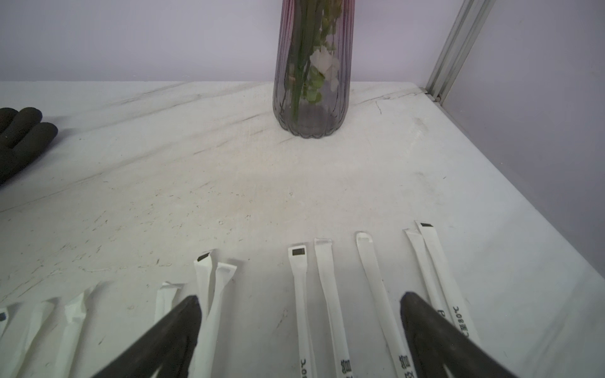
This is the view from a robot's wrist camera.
(1) how about the vase at pixel (311,98), is it farther than 190 millimetres from the camera
True or false?
Solution: true
(2) Range to the point at (185,272)? Give it in mm.
Solution: Looks like 166 millimetres.
(3) How far away from the viewer does the point at (80,51) sit? Give it in mm.
Solution: Looks like 350 millimetres.
